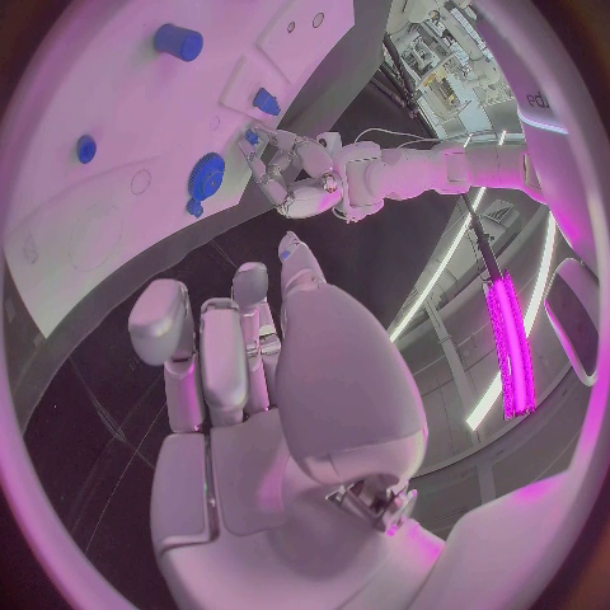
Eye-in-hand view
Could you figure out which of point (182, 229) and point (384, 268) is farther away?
point (384, 268)
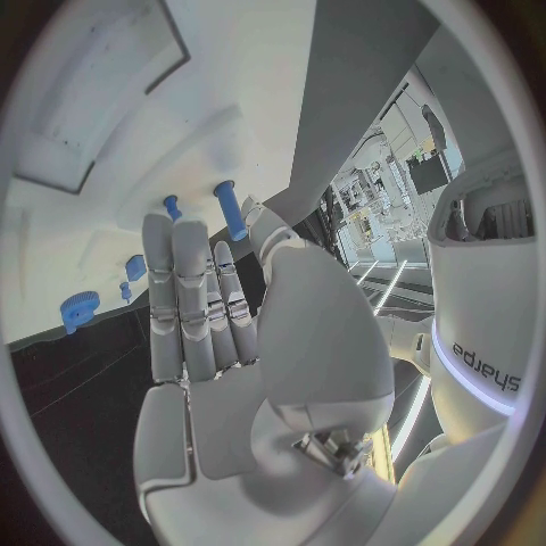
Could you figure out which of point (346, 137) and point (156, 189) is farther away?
point (346, 137)
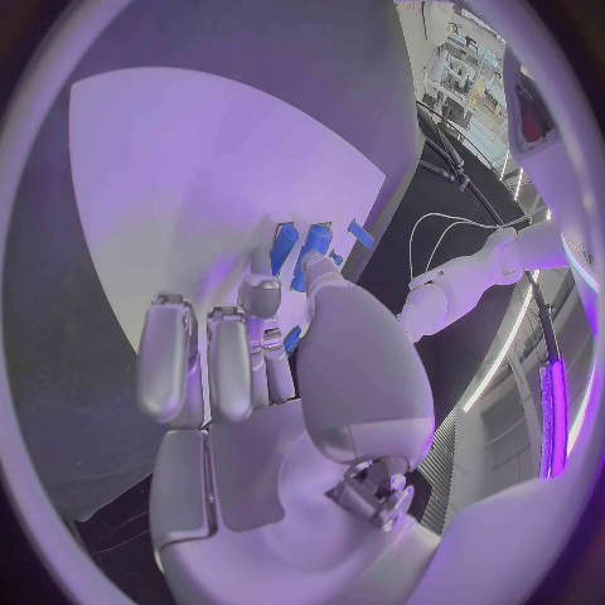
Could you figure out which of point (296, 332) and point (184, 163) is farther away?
point (296, 332)
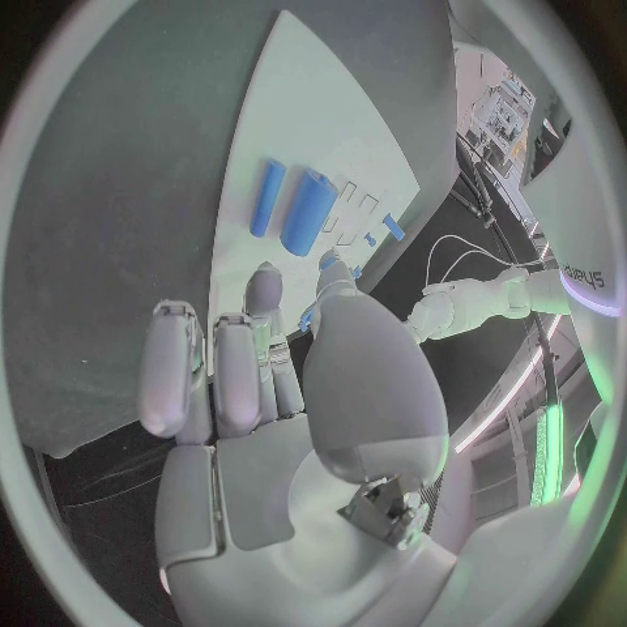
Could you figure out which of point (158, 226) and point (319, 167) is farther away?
point (319, 167)
